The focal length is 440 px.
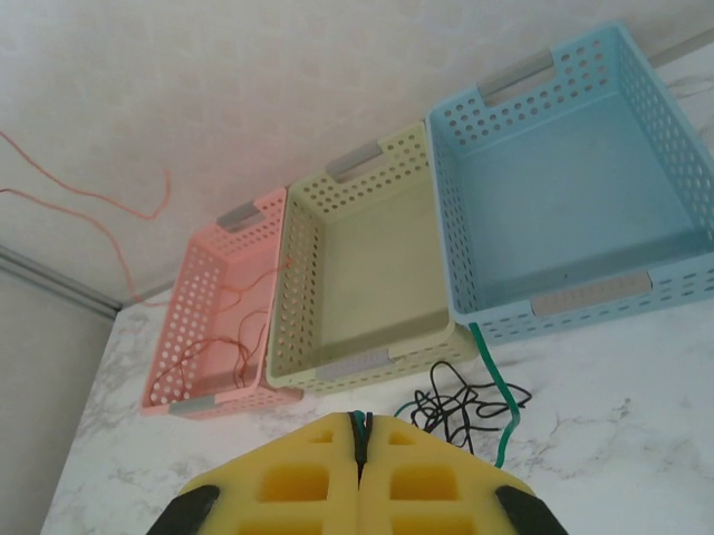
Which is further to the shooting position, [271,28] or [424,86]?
[424,86]

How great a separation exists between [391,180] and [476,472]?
54.5cm

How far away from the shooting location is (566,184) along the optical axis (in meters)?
0.46

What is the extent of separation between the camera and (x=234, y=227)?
26.72 inches

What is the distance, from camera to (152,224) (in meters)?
0.73

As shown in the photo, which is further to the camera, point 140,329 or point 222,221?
point 140,329

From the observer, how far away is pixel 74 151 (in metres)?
0.60

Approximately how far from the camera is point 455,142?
0.54 meters

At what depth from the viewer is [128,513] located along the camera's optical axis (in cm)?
59.0

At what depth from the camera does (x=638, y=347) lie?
35.5 centimetres

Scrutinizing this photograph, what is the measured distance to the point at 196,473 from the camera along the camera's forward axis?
55.7 centimetres

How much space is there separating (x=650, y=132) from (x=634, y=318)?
0.612 ft

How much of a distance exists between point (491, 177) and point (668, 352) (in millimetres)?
264

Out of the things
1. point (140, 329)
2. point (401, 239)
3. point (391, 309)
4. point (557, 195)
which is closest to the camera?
point (557, 195)

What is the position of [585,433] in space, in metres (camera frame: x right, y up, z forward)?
(0.180, -0.128, 0.346)

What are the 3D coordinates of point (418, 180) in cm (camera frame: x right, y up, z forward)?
(8.2, 12.1, 58.3)

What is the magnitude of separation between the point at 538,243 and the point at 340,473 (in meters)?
0.42

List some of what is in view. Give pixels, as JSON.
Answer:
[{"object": "held red cable", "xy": [92, 194]}, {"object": "green cable", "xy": [497, 373]}]
